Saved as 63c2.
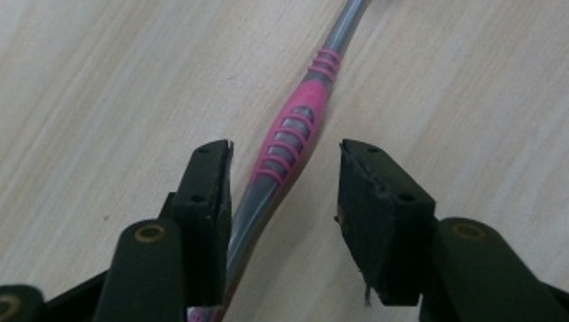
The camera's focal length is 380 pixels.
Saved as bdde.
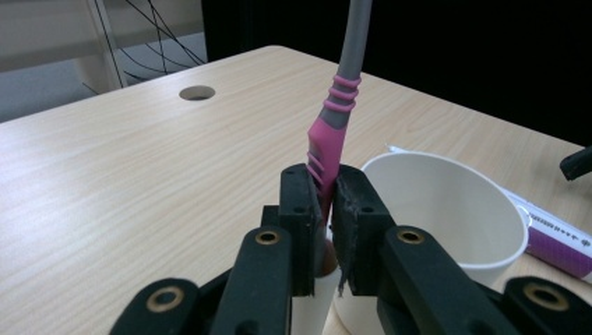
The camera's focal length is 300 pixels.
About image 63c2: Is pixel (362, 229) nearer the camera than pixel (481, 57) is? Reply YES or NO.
YES
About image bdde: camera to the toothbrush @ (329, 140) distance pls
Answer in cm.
9.0
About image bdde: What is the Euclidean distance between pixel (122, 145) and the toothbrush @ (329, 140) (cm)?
30.2
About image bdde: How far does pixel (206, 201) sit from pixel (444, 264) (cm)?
23.3
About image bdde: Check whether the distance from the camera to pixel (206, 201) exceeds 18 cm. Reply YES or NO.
YES
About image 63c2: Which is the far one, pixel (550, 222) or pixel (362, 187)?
pixel (550, 222)
